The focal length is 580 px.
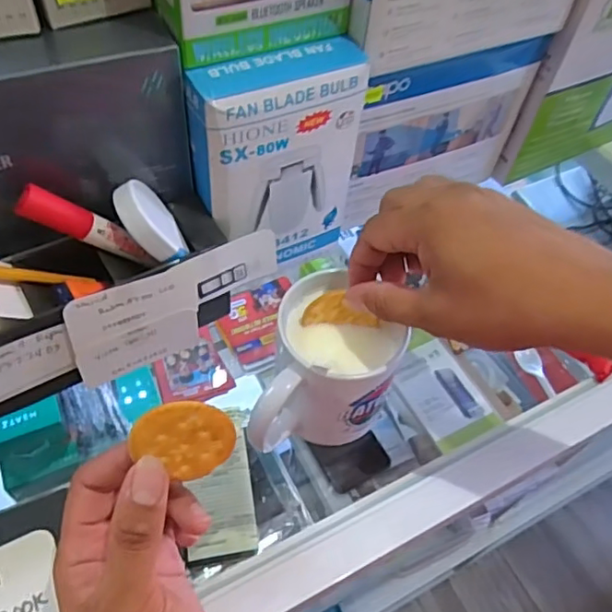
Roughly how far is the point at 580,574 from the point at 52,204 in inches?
58.47

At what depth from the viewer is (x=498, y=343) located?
28.6cm

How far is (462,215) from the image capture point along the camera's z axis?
28.6 cm

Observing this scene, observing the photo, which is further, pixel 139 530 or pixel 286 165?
pixel 286 165

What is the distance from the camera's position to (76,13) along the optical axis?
32.3 centimetres

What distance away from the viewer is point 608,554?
1.418 metres

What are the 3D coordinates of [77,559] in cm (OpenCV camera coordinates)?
(-11.2, 12.4, 28.6)

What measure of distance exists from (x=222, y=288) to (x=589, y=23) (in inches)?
13.32

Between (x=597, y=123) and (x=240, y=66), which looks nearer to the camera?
(x=240, y=66)

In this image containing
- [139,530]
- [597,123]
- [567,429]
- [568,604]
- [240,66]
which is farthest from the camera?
[568,604]

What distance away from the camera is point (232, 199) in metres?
0.396

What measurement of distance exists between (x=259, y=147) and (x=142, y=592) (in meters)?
0.256

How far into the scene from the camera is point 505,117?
0.503 m

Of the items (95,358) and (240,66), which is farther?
(95,358)

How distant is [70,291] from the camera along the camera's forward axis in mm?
365

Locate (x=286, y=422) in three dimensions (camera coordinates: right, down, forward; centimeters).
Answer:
(-1.3, 7.9, 39.4)

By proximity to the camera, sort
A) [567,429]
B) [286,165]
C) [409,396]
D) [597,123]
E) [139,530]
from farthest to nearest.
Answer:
[409,396]
[597,123]
[567,429]
[286,165]
[139,530]

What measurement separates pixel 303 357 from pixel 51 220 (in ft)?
0.564

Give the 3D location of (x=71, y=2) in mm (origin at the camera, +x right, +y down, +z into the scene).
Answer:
(-128, -165, 317)

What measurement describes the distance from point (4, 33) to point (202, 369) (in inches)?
17.96

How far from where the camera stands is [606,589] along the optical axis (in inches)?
53.86

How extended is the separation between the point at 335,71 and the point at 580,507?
1.453 m

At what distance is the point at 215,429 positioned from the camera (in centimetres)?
27.9
